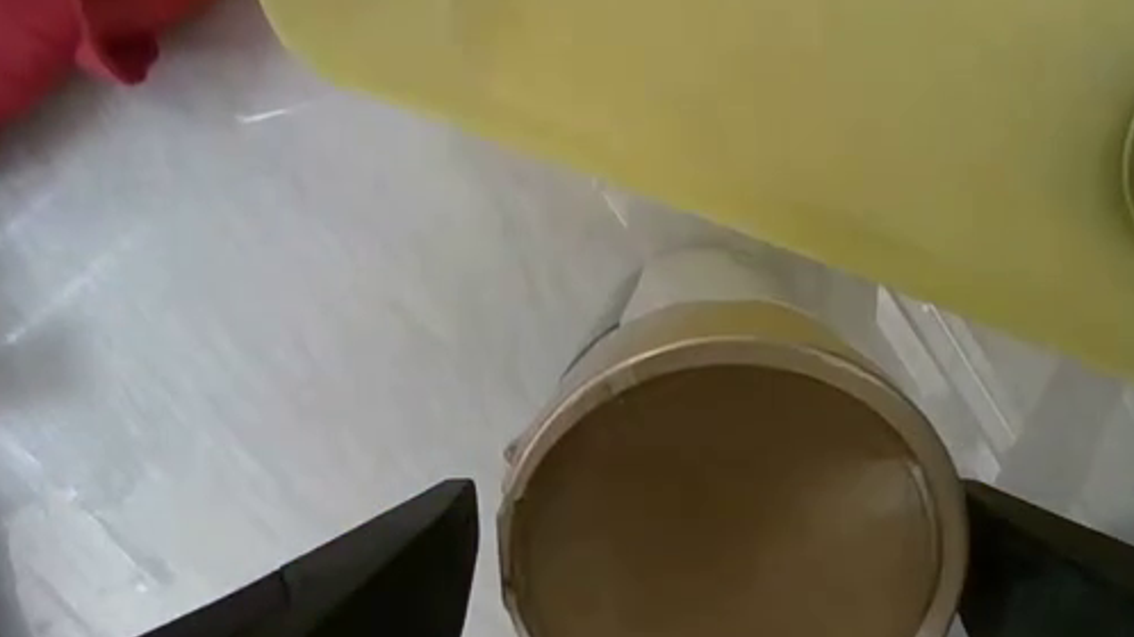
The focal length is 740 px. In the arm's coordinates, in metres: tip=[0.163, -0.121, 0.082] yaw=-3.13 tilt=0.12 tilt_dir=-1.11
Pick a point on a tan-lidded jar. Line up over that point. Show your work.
Tan-lidded jar: at (727, 540)
Where the gripper would land: (718, 518)
Offset right in the picture ≈ 0.001 m
Offset up in the picture ≈ 0.003 m
Picture right, in the arm's axes = (cos(yaw), sin(yaw)) = (cos(-3.13), sin(-3.13)) = (-1.000, -0.012)
Picture up, in the arm's axes = (-sin(yaw), cos(yaw)) = (0.012, -1.000)
Move = offset right × picture right + offset up × picture up = 0.001 × (-1.000, -0.012) + 0.003 × (0.012, -1.000) = (-0.001, -0.003) m
Goal = tip + move = (0.163, -0.121) + (-0.001, -0.003) = (0.162, -0.124) m
Length of the move = √((-0.001)² + (-0.003)²) = 0.003 m
Lined up before the move (within 0.02 m)? 0.003 < 0.02, so yes
